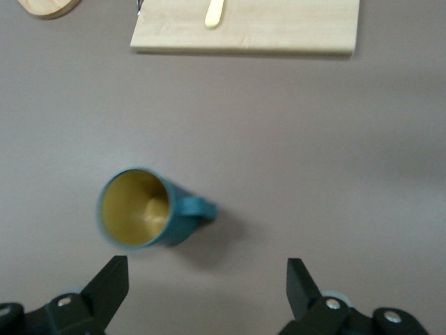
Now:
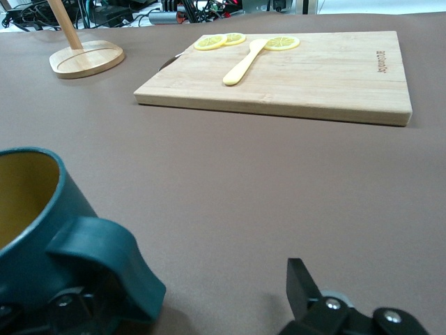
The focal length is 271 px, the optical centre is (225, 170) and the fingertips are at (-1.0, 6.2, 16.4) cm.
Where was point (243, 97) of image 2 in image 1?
[226, 43]
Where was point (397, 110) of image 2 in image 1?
[345, 48]
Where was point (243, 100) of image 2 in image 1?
[227, 46]
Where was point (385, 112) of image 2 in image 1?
[336, 51]
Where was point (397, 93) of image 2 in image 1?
[347, 28]
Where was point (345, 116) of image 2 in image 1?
[307, 54]
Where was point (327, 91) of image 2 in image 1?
[293, 29]
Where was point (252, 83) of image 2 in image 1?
[231, 22]
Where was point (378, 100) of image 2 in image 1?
[332, 36]
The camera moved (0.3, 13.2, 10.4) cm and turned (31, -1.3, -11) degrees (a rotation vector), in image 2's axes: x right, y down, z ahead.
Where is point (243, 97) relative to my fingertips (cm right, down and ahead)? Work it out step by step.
Match in image 1: (226, 43)
Lens distortion: small
Corrected for the turn = (226, 43) rotated by (-31, 1.3, 11) degrees = (240, 200)
Parallax in y = 200 - 97 = 103 px
Pixels from centre = 200 - 170 = 30 px
Depth = (focal length * move down - pixels from centre * move ahead) / parallax = (271 * 13.2 - 30 * 10.4) / 103 = (3577.2 - 312) / 103 = 3265.2 / 103 = 31.7 cm
Right of the camera = (x - centre x) * depth / focal length = (243 - 225) * 31.7 / 271 = 2.1 cm
Down from the camera = (y - centre y) * depth / focal length = (97 - 170) * 31.7 / 271 = -8.5 cm
Offset = (right, down, depth) - fingertips = (2.1, -8.5, 31.7) - (-1.0, 6.2, 16.4) = (3.1, -14.7, 15.3) cm
Between the fingers? no
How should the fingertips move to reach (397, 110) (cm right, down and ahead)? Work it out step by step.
Match in image 1: (345, 48)
Lens distortion: small
Corrected for the turn = (345, 48) rotated by (-31, 1.3, 11) degrees = (351, 225)
Parallax in y = 225 - 110 = 115 px
Pixels from centre = 225 - 170 = 55 px
Depth = (focal length * move down - pixels from centre * move ahead) / parallax = (271 * 13.2 - 55 * 10.4) / 115 = (3577.2 - 572) / 115 = 3005.2 / 115 = 26.1 cm
Right of the camera ≈ 16.8 cm
Down from the camera ≈ -5.8 cm
Offset = (right, down, depth) - fingertips = (16.8, -5.8, 26.1) - (-1.0, 6.2, 16.4) = (17.8, -12.0, 9.7) cm
Between the fingers? no
